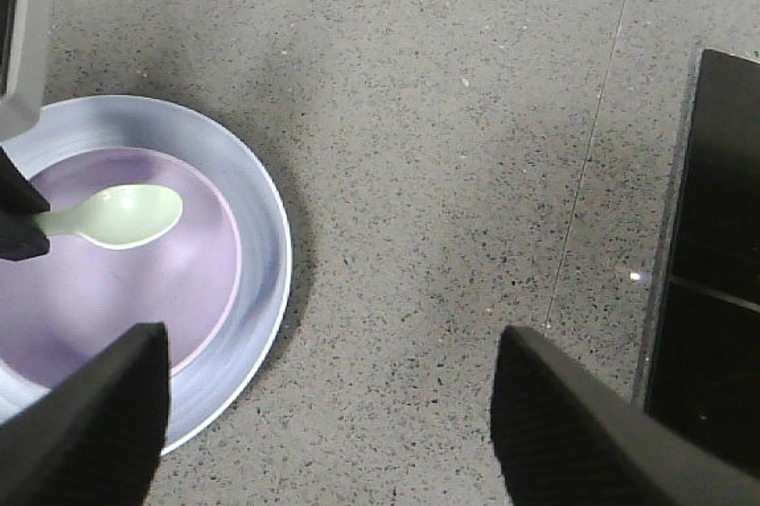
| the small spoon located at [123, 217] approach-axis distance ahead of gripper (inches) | 8.0 |
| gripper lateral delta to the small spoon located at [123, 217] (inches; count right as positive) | -4.1 |
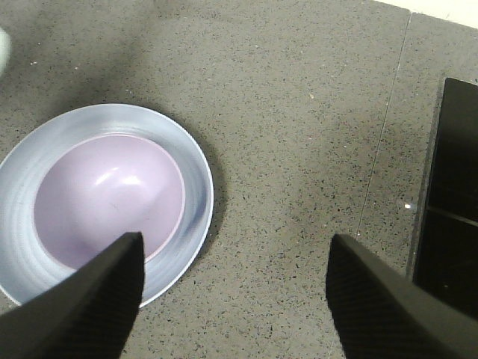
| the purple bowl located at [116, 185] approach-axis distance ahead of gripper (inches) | 9.7 |
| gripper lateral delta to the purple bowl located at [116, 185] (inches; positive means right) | -4.8 |
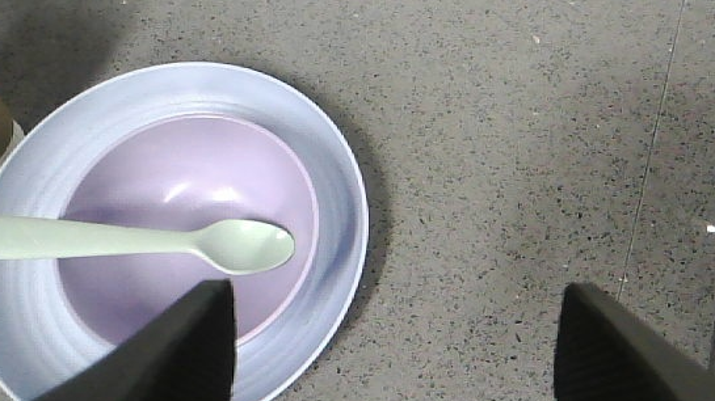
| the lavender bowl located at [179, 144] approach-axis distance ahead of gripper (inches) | 10.1 |
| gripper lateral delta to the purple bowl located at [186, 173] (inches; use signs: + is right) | -4.9 |
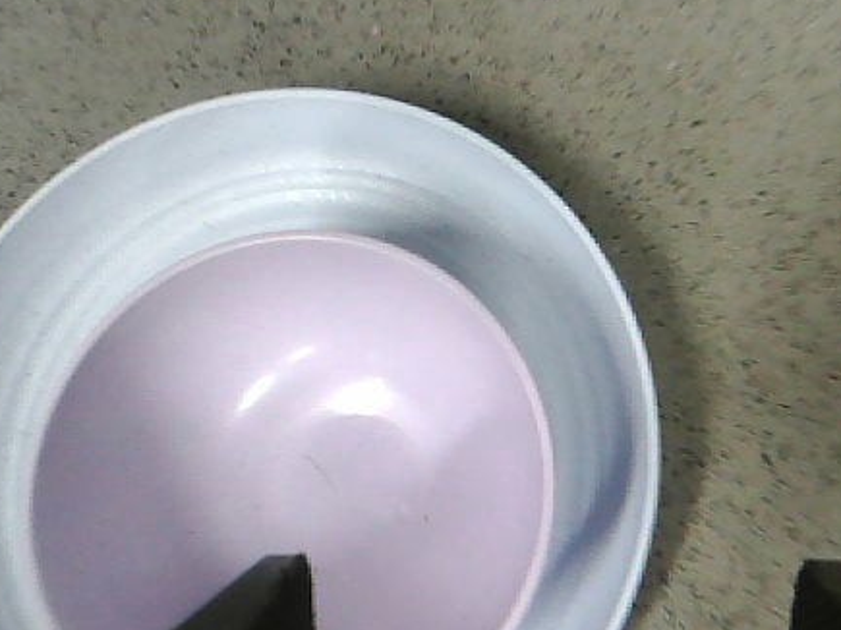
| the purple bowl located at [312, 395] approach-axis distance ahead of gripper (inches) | 6.3 |
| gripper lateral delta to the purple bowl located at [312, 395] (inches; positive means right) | -2.8 |
